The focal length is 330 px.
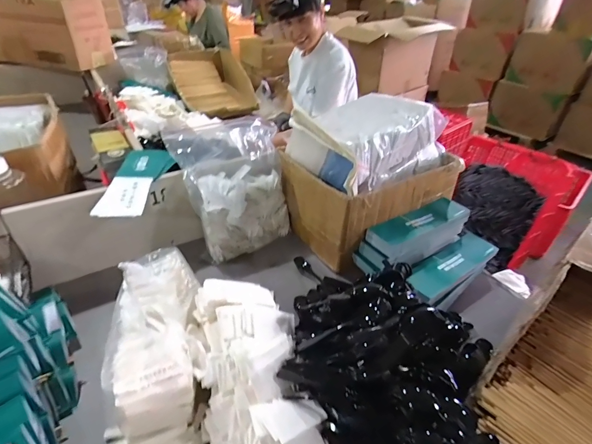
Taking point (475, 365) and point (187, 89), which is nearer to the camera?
point (475, 365)

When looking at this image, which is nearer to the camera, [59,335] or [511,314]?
[59,335]

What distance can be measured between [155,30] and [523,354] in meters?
2.352

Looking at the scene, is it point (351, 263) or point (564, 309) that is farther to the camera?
point (351, 263)

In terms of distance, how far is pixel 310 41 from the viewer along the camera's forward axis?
49.66 inches

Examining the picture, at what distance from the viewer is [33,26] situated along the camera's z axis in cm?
143.5

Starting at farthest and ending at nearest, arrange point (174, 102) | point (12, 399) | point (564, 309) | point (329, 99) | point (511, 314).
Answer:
point (174, 102) > point (329, 99) > point (511, 314) > point (564, 309) > point (12, 399)

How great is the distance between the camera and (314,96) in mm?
1312

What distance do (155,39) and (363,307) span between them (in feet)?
6.692

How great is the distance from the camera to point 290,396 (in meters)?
0.482

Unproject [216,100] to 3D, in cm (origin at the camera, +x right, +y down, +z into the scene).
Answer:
(-40.5, -62.0, 170.3)

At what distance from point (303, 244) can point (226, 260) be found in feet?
0.682

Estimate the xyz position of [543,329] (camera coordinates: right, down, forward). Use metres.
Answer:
(0.405, 0.176, 0.541)

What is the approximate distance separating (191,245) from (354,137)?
0.464 m

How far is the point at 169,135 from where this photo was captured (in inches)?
30.94

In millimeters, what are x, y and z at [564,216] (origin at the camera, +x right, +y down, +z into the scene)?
(1329, -29, 1635)

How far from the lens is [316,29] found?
1.231 m

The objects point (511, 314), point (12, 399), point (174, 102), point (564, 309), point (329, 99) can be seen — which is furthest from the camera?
point (174, 102)

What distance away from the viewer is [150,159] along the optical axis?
0.820m

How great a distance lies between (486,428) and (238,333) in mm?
382

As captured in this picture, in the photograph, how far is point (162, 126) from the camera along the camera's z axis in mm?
1336

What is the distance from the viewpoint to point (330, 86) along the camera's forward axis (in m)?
1.272

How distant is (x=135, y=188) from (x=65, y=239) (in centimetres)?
19.0
